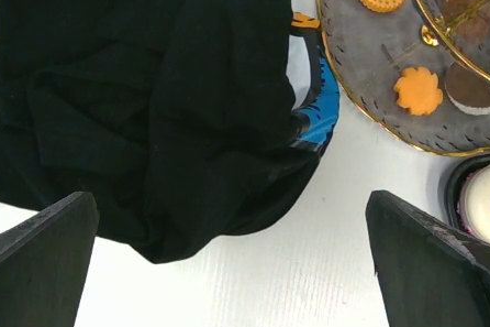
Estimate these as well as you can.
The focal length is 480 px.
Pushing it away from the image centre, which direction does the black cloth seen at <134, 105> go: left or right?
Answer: Left
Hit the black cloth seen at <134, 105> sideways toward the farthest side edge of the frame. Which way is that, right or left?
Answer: Right
